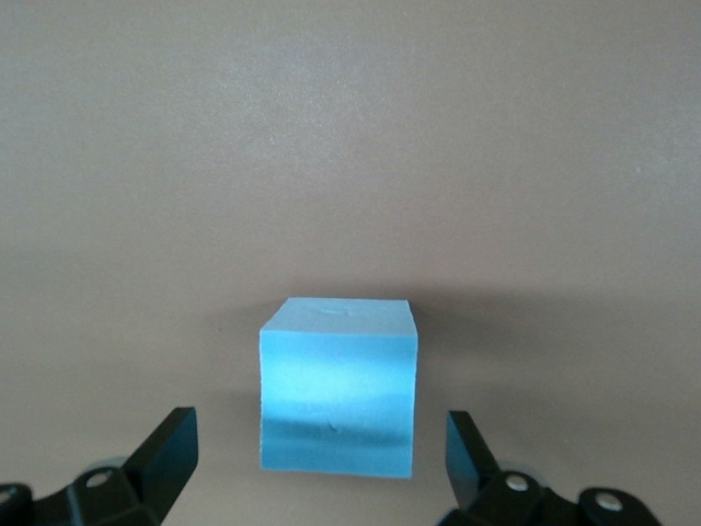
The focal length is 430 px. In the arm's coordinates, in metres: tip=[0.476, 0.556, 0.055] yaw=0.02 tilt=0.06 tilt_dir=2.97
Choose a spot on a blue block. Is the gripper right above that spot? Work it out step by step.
Blue block: at (336, 356)
Where the gripper would land: (325, 419)
Gap right in the image ≈ 0.006 m
Gap up in the image ≈ 0.027 m
Image right, in the arm's axes = (cos(yaw), sin(yaw)) = (cos(0.02), sin(0.02)) = (1.000, 0.020)
Image up, in the arm's axes = (-sin(yaw), cos(yaw)) = (-0.020, 1.000)
Move = gap right · image right + gap up · image up = 0.006 · (1.000, 0.020) + 0.027 · (-0.020, 1.000) = (0.005, 0.027) m
Goal = tip + move = (0.476, 0.556) + (0.005, 0.027) = (0.481, 0.583) m
Distance to move = √(0.005² + 0.027²) = 0.027 m
Lined up (within 0.02 m)? 0.027 ≥ 0.02, so no
